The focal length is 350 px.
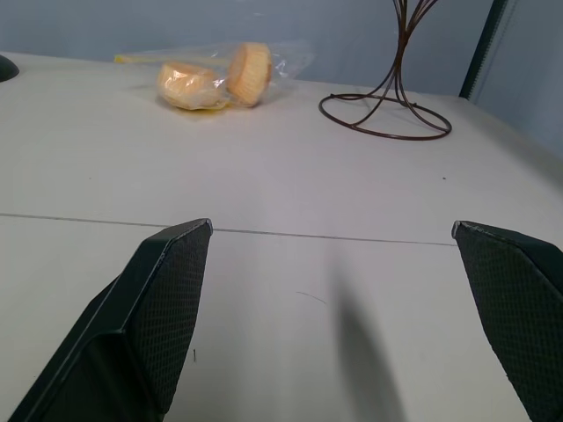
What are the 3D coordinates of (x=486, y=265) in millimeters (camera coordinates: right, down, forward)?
(51, 14, 85)

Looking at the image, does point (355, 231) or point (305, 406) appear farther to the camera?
point (355, 231)

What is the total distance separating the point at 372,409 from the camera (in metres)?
0.127

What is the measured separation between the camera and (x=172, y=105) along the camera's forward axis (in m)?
0.385

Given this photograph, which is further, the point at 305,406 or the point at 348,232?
the point at 348,232

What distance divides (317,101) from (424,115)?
0.157m

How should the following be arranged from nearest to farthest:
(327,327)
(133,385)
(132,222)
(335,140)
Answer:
(133,385), (327,327), (132,222), (335,140)

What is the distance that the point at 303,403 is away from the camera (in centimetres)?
12.6

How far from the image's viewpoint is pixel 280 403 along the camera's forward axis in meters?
0.125

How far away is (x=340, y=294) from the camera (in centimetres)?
17.5

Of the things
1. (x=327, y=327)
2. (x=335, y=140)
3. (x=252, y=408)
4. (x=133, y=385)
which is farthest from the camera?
(x=335, y=140)

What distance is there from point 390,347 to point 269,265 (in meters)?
0.072

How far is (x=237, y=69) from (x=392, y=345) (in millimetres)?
360

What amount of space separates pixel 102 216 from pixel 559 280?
217mm

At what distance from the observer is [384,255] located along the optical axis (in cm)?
20.5

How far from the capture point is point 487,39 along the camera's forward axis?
26.38 inches

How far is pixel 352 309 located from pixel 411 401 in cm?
4.7

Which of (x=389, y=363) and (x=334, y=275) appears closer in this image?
(x=389, y=363)

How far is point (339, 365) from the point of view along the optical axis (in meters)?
0.141

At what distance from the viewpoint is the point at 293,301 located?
0.550ft

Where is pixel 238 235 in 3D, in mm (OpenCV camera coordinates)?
(-23, 15, 208)

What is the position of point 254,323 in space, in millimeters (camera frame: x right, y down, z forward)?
(-10, 50, 153)
